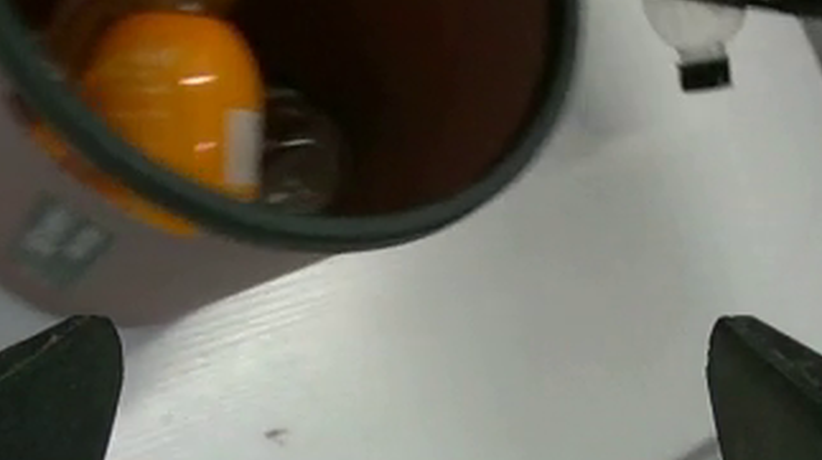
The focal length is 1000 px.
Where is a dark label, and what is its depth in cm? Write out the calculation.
Position in the image: (62, 245)
Edge pixels: (25, 227), (92, 265)
Apparent size = sqrt((92 - 25)**2 + (265 - 227)**2) = 77 px
Actual size ~ 2.7 cm
Depth = focal length * actual size / apparent size = 1000 * 2.7 / 77 = 35.1 cm
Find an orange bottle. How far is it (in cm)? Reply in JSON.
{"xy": [164, 67], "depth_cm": 34.3}
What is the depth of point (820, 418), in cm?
10.5
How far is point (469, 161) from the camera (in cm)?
32.7
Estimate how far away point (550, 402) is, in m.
0.577
